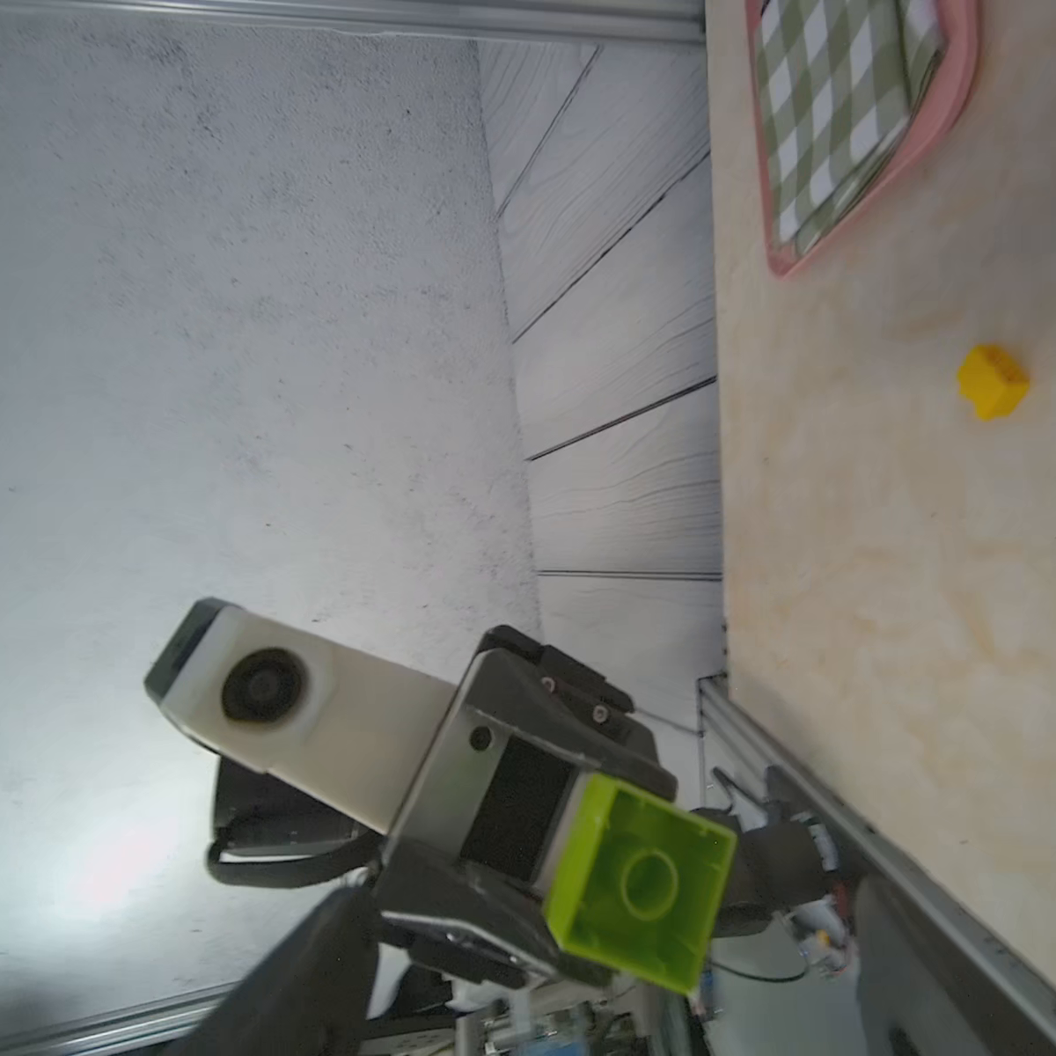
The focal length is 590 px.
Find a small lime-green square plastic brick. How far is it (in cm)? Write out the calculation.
Location: (642, 867)
Opposite edges: (562, 856), (718, 910)
Apparent span = sqrt((718 - 562)**2 + (910 - 856)**2) = 165 px
Real span ~ 3.4 cm
Depth = focal length * real span / apparent span = 590 * 3.4 / 165 = 12.2 cm
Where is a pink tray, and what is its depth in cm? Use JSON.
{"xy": [906, 151], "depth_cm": 35.2}
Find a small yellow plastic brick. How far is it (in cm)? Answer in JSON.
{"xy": [989, 376], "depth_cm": 29.8}
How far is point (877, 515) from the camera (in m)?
0.417
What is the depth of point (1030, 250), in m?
0.285
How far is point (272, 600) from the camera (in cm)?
67.3
